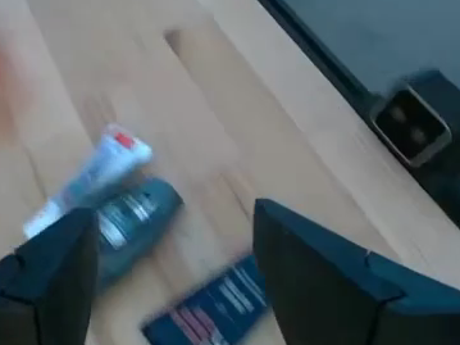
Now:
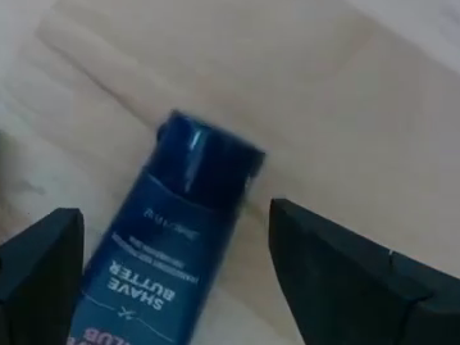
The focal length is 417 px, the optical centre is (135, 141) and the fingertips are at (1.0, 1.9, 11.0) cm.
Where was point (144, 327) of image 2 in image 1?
[227, 318]
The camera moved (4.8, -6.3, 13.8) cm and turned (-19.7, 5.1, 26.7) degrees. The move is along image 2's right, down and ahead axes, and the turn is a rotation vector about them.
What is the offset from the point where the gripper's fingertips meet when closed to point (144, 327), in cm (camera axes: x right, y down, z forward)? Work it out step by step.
Same point in image 1: (227, 318)
Lens distortion: small
Without the rotation = (227, 318) rotated by (19.7, -5.1, -26.7) degrees = (218, 122)
Parallax in y = 122 - 327 = -205 px
Pixels from centre = 122 - 141 = -19 px
Depth = (focal length * move down - pixels from centre * move ahead) / parallax = (417 * (-6.3) - (-19) * 13.8) / (-205) = (-2627.1 - (-262.2)) / (-205) = -2364.9 / (-205) = 11.5 cm
Right of the camera = (x - centre x) * depth / focal length = (144 - 135) * 11.5 / 417 = 0.2 cm
Down from the camera = (y - centre y) * depth / focal length = (327 - 141) * 11.5 / 417 = 5.1 cm
From the fingertips = (right, down, depth) - fingertips = (0.2, 5.1, 11.5) - (1.0, 1.9, 11.0) = (-0.8, 3.2, 0.5) cm
If I closed now, would that point be between the fingertips? no
